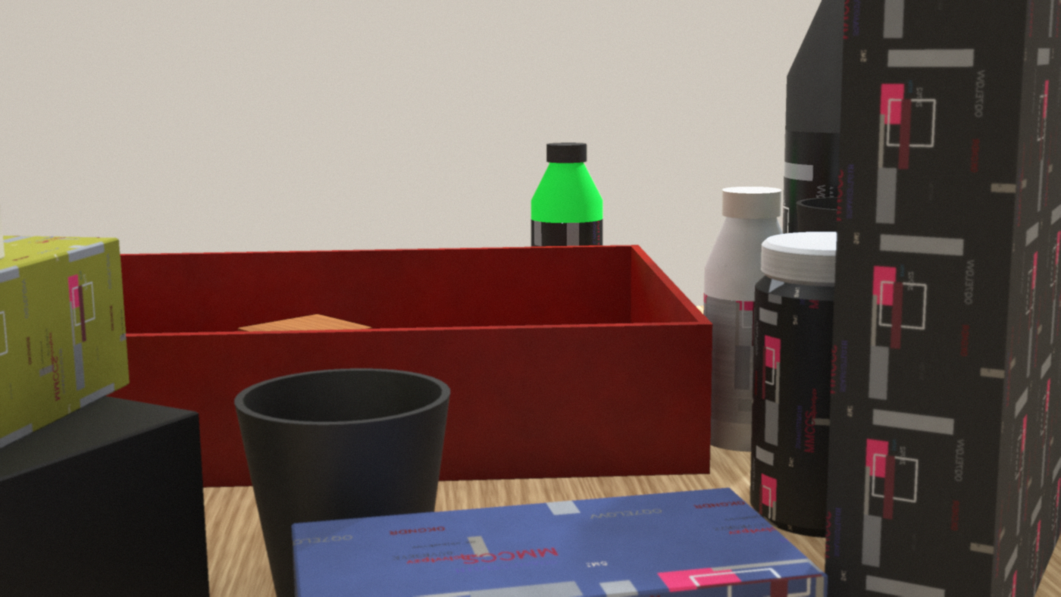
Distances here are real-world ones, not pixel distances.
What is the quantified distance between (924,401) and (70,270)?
29.0cm

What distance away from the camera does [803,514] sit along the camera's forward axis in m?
0.539

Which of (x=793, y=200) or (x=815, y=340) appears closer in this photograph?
(x=815, y=340)

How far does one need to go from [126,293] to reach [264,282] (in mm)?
91

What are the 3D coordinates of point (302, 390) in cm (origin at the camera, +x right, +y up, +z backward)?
(-9.0, -3.6, -50.7)

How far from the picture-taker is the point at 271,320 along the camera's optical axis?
0.860 metres

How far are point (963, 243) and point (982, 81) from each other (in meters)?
0.047

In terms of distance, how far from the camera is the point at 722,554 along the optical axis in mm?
402

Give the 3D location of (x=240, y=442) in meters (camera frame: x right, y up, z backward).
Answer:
(-0.138, -0.068, -0.613)

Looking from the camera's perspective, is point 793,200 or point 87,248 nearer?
point 87,248

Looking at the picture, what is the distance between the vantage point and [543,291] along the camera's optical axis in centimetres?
86.6

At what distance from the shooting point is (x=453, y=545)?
41.1cm

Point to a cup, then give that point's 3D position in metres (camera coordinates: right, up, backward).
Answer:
(339, 453), at (-0.066, -0.053, -0.442)

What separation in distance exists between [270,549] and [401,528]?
0.070 metres

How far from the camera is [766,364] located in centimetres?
54.3

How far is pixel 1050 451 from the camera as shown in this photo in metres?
0.489

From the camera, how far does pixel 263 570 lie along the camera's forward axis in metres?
0.517
